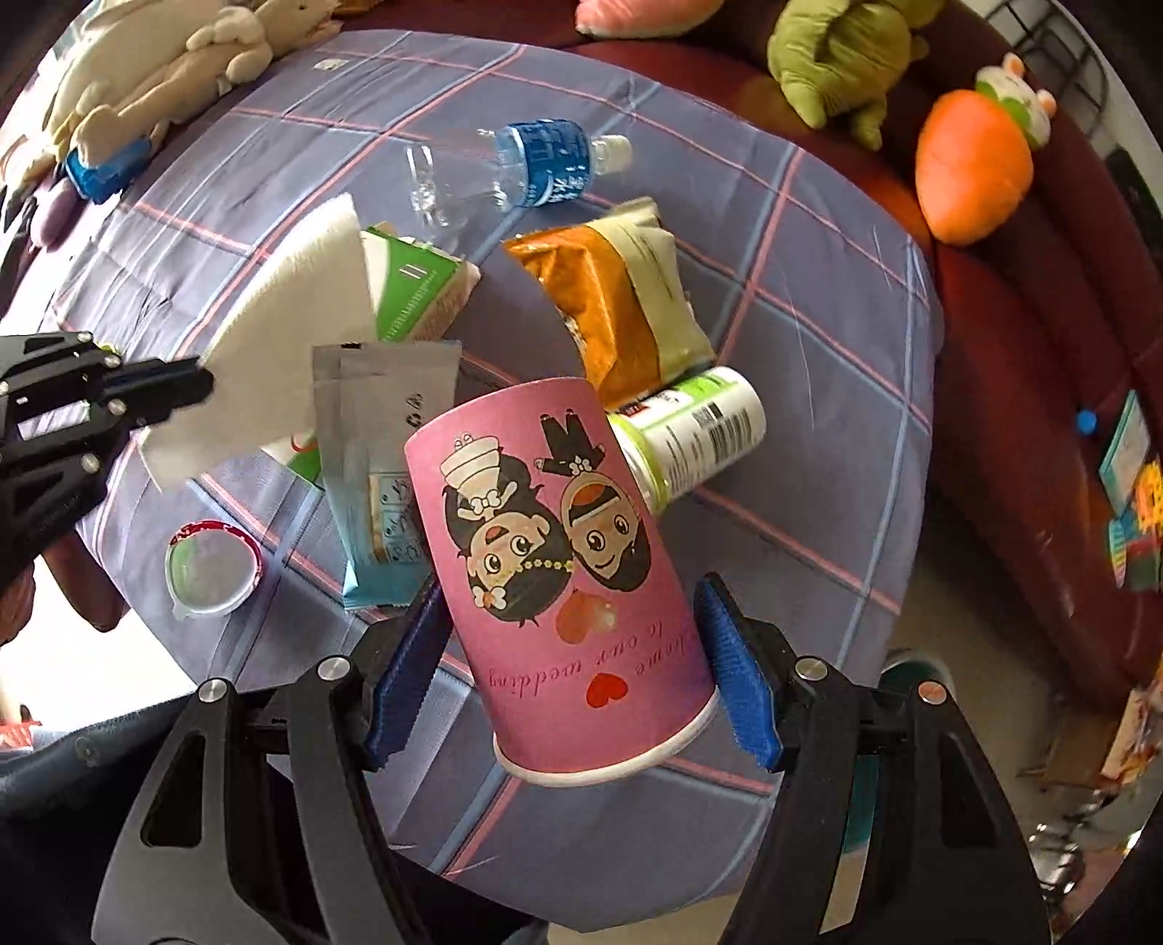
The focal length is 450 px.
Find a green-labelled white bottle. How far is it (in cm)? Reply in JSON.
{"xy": [691, 437], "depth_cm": 20.4}
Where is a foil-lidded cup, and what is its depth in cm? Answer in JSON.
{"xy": [215, 568], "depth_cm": 19.7}
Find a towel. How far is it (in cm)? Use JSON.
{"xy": [291, 320], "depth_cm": 15.8}
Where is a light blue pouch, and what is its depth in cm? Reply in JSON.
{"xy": [379, 466], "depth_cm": 18.7}
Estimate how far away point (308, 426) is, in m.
0.18
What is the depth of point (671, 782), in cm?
21.1
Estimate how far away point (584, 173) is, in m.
0.25
